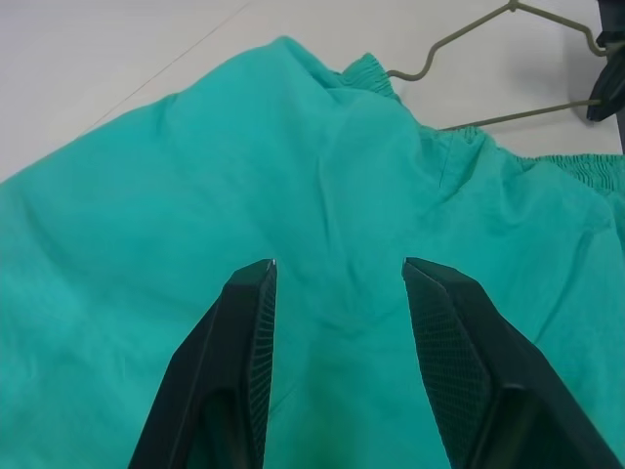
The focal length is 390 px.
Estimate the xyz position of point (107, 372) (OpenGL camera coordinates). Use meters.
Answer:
(-0.074, -0.049, -0.139)

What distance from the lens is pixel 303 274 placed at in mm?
176

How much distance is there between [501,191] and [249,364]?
187 millimetres

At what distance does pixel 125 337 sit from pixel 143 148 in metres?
0.115

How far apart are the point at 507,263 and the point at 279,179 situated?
4.89 inches

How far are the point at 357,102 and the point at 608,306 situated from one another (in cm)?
16.8

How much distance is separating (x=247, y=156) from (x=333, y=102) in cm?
6.3

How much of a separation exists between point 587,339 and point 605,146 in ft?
0.688

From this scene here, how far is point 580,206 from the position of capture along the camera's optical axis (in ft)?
0.699

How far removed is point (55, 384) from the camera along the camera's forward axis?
0.446 feet

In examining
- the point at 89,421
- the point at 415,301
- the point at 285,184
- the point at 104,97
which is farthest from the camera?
the point at 104,97

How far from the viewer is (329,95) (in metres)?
0.232

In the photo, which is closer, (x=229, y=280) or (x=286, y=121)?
(x=229, y=280)

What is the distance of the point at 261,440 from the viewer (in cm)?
7.2

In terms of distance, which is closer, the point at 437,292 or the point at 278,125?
the point at 437,292

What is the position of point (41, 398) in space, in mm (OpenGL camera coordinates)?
(-95, -57, -134)

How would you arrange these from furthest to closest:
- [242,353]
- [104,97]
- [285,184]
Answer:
[104,97], [285,184], [242,353]

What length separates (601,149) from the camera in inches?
11.84

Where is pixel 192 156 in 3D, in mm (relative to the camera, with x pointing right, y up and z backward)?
(-65, 44, -210)

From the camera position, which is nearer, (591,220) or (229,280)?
(229,280)

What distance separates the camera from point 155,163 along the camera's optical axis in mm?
208

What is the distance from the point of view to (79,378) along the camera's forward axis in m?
0.137

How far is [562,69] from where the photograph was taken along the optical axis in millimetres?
374
